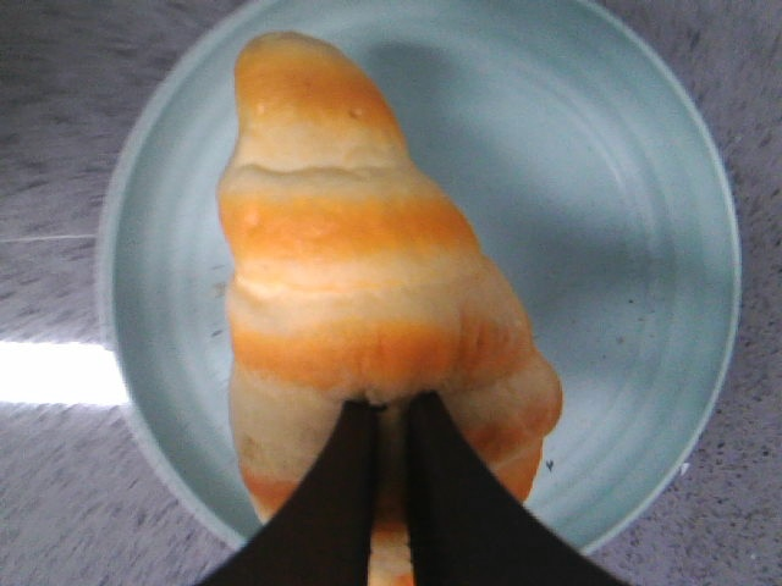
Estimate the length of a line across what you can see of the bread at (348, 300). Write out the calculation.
Physical span ≈ 5.9 cm
Opposite edges: (231, 378), (467, 221)
Span in the image = √((467 − 231)² + (378 − 221)²) = 283 px
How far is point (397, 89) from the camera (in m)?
0.208
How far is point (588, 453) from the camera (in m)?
0.227
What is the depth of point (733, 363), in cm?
24.9
